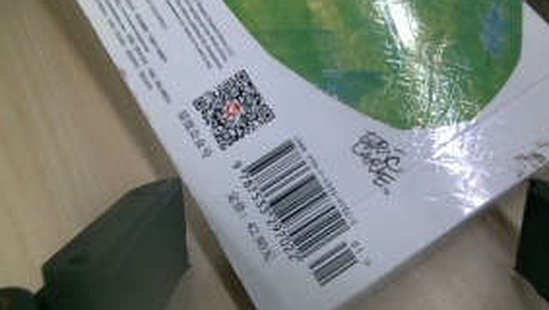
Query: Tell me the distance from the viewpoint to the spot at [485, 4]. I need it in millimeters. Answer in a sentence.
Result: That's 96 millimeters.
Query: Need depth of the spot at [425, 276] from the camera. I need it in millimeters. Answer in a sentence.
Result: The camera is 100 millimeters from the spot at [425, 276].
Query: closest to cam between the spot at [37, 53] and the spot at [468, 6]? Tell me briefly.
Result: The spot at [468, 6].
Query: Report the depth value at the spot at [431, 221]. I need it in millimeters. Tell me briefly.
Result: Approximately 87 millimeters.
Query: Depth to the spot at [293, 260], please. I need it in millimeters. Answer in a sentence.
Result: That's 89 millimeters.
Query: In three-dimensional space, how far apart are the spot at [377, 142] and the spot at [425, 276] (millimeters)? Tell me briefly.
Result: Somewhere around 36 millimeters.
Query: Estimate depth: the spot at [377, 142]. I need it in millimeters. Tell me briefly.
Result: Roughly 93 millimeters from the viewpoint.
